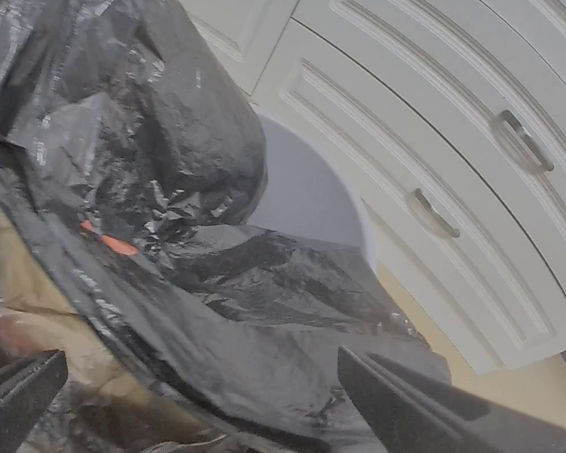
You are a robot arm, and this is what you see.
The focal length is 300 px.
The distance between the lens and pixel column 284, row 214 is 31.0 centimetres.
Pixel column 406, row 202 appears at a camera distance of 52.3 centimetres.
The range from the camera to pixel column 223, row 7 is 48.2 centimetres.
From the look of it, pixel column 260, row 13 is 46.0 centimetres from the camera.
Between pixel column 452, row 279 and pixel column 406, row 202, the distance is 17.3 centimetres.
The depth of pixel column 318, row 56 is 46.2 centimetres.
Pixel column 452, row 279 has a depth from the camera of 54.3 centimetres.
The estimated depth of pixel column 317, row 194 from the camera is 28.7 centimetres.
